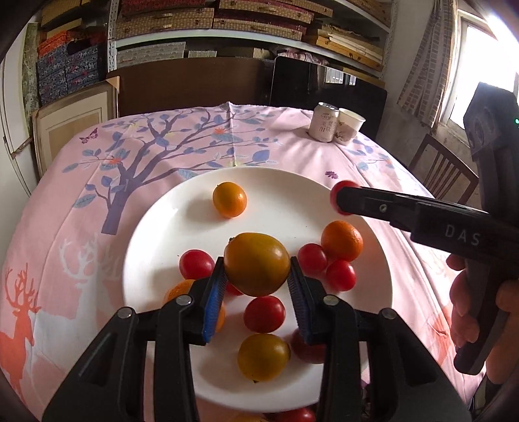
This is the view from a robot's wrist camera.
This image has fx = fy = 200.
Suppose you list the objects from nearest to farthest relative to the camera. Is the small orange fruit at (229, 204) listed later than the orange-yellow fruit at (256, 264)?
yes
A robot ignoring depth compares the image sizes of the small orange fruit at (229, 204) and the orange-yellow fruit at (256, 264). Would it underestimate or overestimate the true size of the orange-yellow fruit at (256, 264) relative to the small orange fruit at (229, 204)?
overestimate
Measured horizontally, which side edge of the photo is a longer distance from the white plate at (155, 227): right or left?
right
